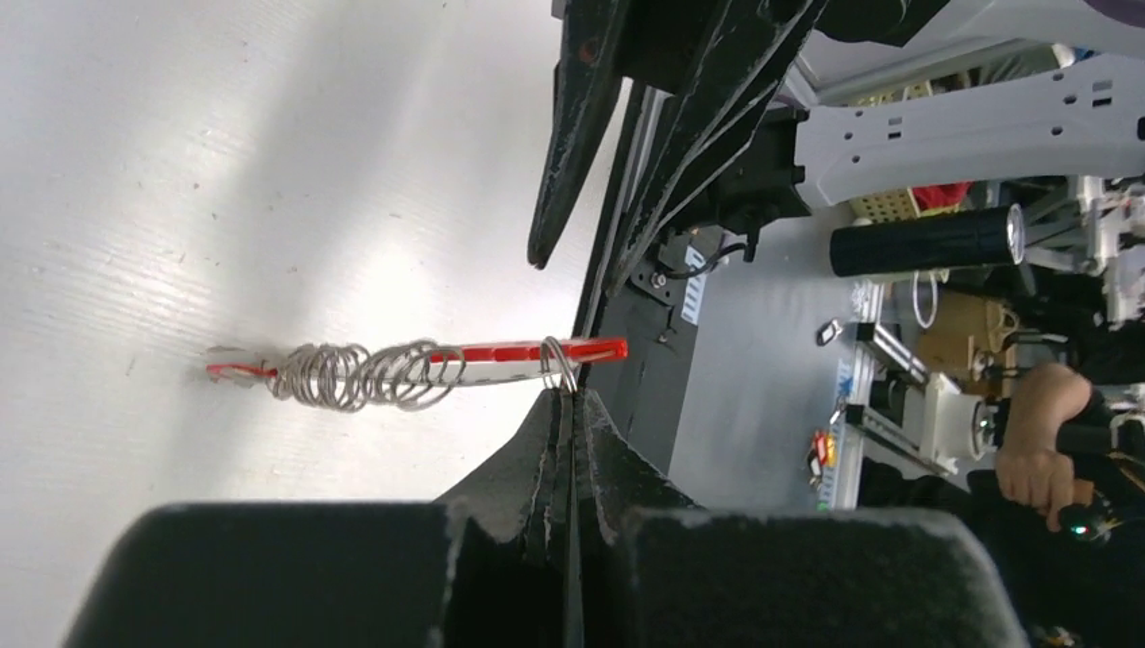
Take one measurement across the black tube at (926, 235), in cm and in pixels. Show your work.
Real size: about 6.3 cm
Endpoints: (925, 217), (928, 269)
Size in pixels = sqrt((928 - 925)^2 + (269 - 217)^2) = 52 px
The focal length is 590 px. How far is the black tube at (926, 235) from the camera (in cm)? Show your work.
Distance from the camera = focal length * real size / size in pixels = 590 * 6.3 / 52 = 71.5 cm
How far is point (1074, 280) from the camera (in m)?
3.08
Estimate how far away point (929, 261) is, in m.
0.72
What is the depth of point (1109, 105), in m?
0.33
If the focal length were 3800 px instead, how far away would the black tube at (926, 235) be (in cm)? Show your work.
Distance from the camera = focal length * real size / size in pixels = 3800 * 6.3 / 52 = 460.4 cm
